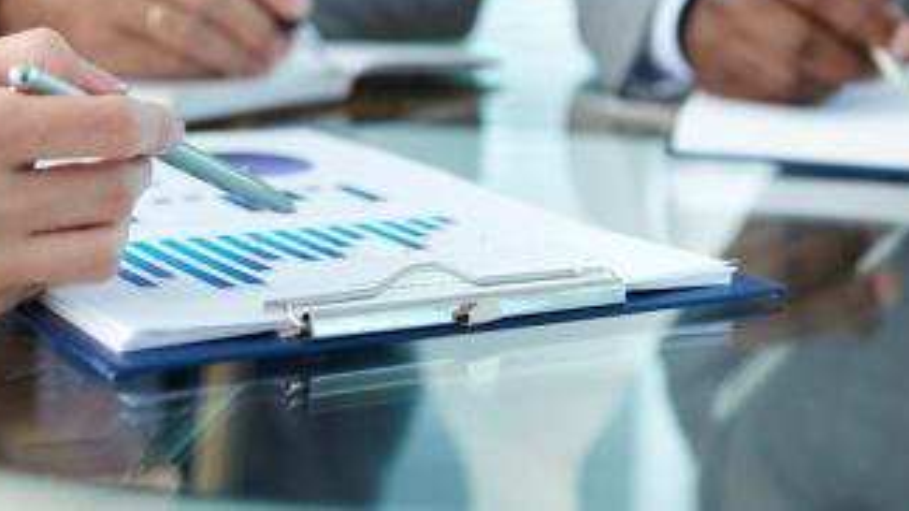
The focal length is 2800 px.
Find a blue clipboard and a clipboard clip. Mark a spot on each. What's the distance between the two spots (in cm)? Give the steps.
Blue clipboard: pixel (354, 343), depth: about 84.5 cm
Clipboard clip: pixel (444, 301), depth: about 85.8 cm
Offset across the image: about 3.0 cm
Depth offset = 85.8 - 84.5 = 1.3 cm
Total distance = sqrt(offset across the image^2 + depth offset^2) = sqrt(3.0^2 + 1.3^2) = 3.3 cm
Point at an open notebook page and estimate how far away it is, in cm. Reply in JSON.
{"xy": [857, 127], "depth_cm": 123.1}
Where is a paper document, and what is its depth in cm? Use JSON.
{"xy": [332, 242], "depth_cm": 92.2}
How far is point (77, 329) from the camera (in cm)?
84.1
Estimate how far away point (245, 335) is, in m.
0.833
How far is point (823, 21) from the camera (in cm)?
130.6
